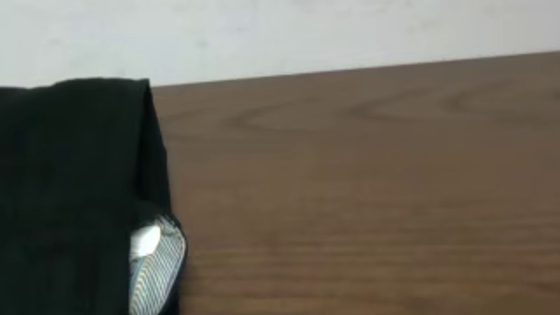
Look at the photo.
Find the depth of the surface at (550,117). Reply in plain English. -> Looks like 0.532 m.
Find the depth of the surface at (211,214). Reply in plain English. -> Looks like 0.402 m.
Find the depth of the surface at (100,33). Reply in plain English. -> Looks like 0.549 m.
